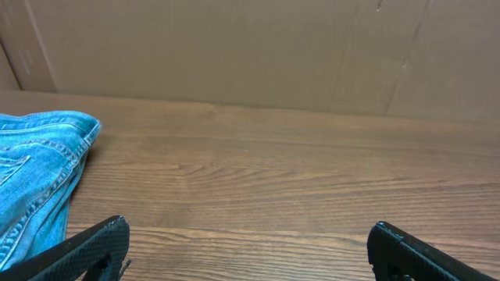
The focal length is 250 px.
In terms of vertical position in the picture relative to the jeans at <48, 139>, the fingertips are further down.
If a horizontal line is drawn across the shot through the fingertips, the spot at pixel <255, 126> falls above it.
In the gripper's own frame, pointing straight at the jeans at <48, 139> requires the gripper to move down.
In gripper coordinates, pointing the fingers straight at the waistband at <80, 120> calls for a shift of 240 mm left and 58 mm down.
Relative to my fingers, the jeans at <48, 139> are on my left.
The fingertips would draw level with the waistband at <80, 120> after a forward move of 261 mm.
